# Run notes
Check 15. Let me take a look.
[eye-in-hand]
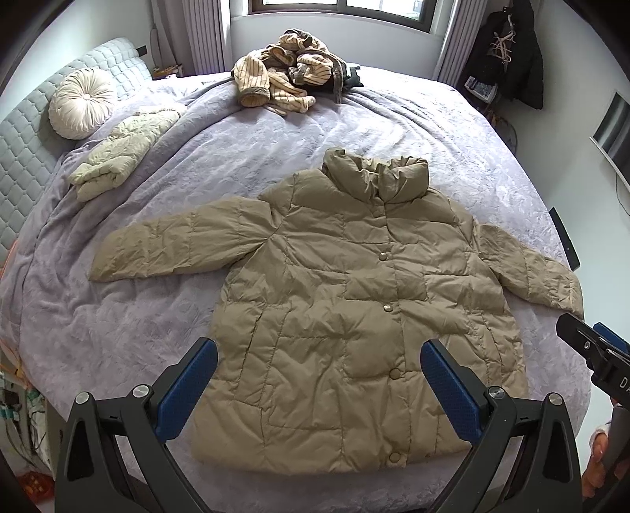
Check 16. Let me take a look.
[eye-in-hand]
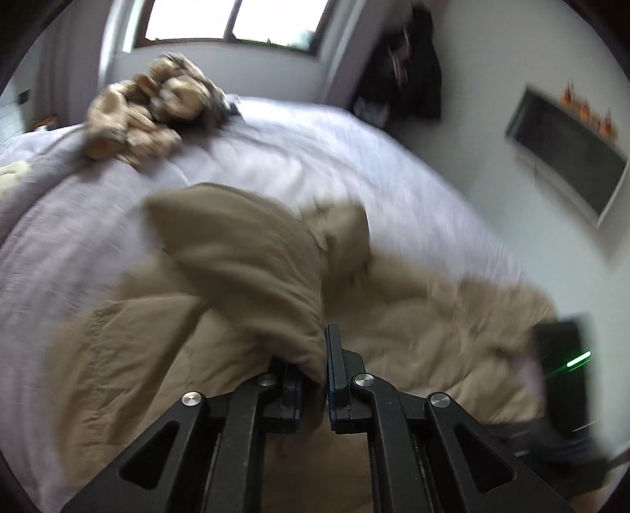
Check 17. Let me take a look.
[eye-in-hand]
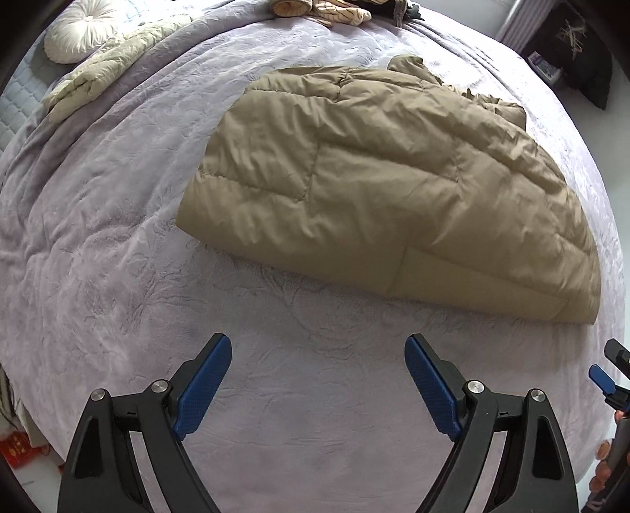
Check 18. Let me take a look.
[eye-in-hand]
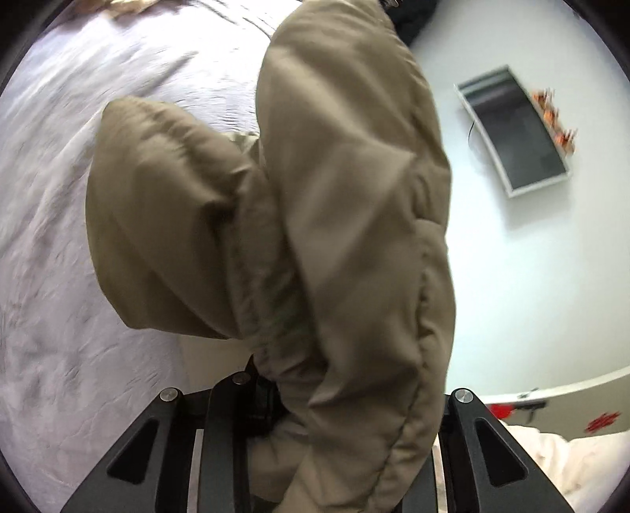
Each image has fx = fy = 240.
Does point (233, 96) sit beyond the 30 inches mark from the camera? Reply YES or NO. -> NO
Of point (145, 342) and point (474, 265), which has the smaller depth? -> point (145, 342)
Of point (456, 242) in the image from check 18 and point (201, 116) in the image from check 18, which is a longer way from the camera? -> point (456, 242) in the image from check 18
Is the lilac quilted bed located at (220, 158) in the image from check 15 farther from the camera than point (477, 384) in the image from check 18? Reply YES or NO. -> NO
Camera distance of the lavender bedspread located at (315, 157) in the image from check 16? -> about 24.6 inches
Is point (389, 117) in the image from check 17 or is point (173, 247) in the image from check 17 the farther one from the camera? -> point (173, 247) in the image from check 17
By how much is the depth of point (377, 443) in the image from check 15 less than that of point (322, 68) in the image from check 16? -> 40.3 inches
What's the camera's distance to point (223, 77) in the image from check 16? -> about 43.9 inches
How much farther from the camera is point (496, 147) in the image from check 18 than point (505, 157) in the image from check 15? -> 9.1 inches
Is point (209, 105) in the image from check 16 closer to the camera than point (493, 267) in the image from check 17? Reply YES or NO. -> NO
